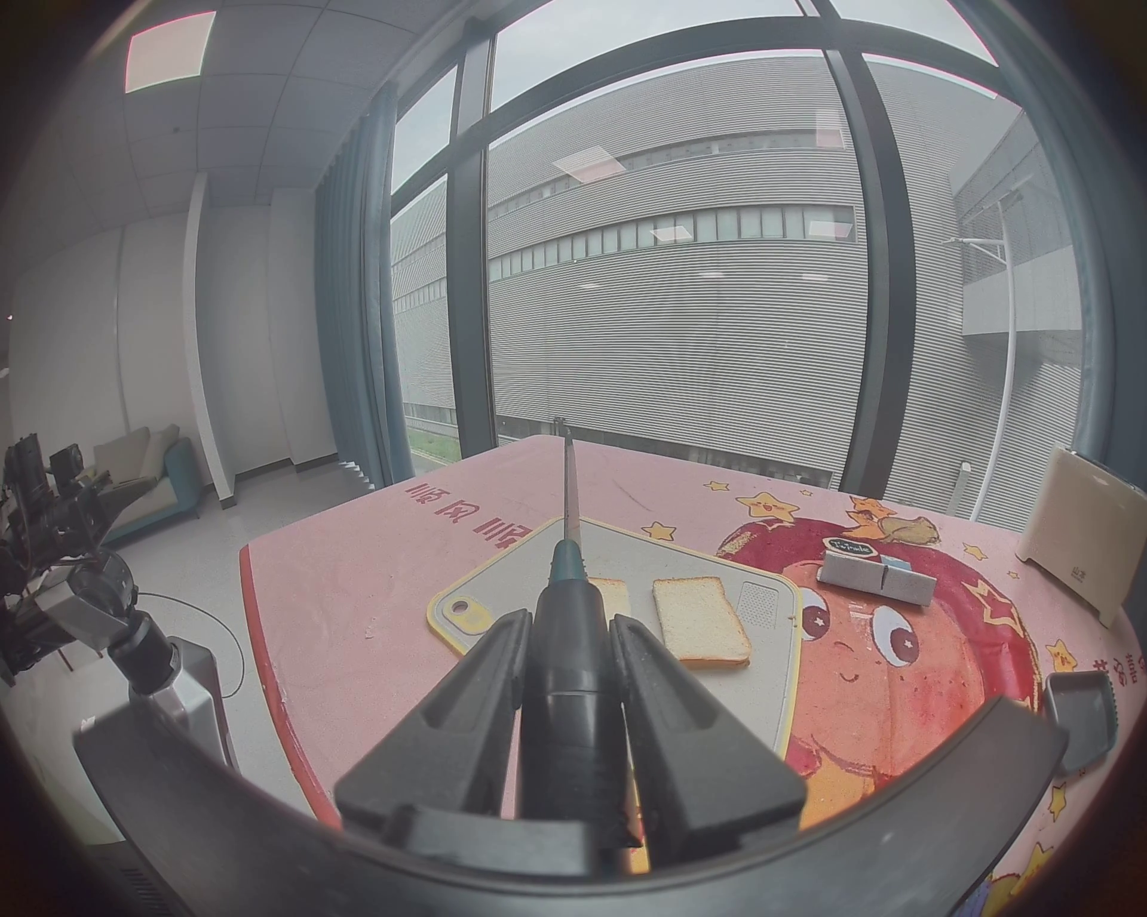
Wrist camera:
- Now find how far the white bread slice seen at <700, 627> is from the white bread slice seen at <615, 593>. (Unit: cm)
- I'd say 6.7 cm.
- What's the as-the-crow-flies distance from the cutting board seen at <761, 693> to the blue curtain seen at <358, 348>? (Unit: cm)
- Approximately 210.8 cm.
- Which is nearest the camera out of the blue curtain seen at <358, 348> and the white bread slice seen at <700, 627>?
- That would be the white bread slice.
